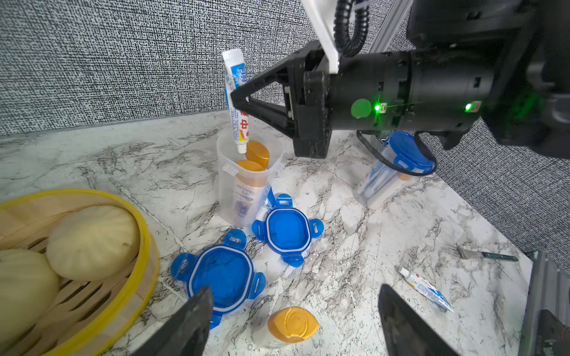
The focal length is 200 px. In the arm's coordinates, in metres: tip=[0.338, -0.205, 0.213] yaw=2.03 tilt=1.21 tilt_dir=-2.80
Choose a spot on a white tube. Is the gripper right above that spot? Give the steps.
White tube: at (236, 77)
Where the gripper would land: (241, 338)
Error right in the image: about -0.056 m
Error up in the image: about 0.158 m
Image right, in the arm's axes = (cos(yaw), sin(yaw)) = (cos(2.03), sin(2.03)) = (-0.443, 0.896)
Image up, in the arm's axes = (-sin(yaw), cos(yaw)) = (-0.896, -0.443)
Move = error right * image right + error up * image up = -0.056 * (-0.443, 0.896) + 0.158 * (-0.896, -0.443) = (-0.117, -0.120) m
Goal = tip + move = (0.338, -0.205) + (-0.117, -0.120) = (0.221, -0.325) m
Distance to move = sqrt((-0.117)^2 + (-0.120)^2) = 0.168 m
Lined up (within 0.02 m)? 0.168 >= 0.02, so no
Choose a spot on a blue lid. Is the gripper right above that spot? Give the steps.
Blue lid: at (222, 267)
Where the gripper would land: (241, 338)
Error right in the image: about -0.038 m
Error up in the image: about 0.074 m
Image right, in the arm's axes = (cos(yaw), sin(yaw)) = (cos(2.03), sin(2.03)) = (-0.443, 0.896)
Image up, in the arm's axes = (-sin(yaw), cos(yaw)) = (-0.896, -0.443)
Move = error right * image right + error up * image up = -0.038 * (-0.443, 0.896) + 0.074 * (-0.896, -0.443) = (-0.049, -0.067) m
Goal = tip + move = (0.338, -0.205) + (-0.049, -0.067) = (0.289, -0.272) m
Distance to move = sqrt((-0.049)^2 + (-0.067)^2) = 0.083 m
Lined up (within 0.02 m)? 0.083 >= 0.02, so no
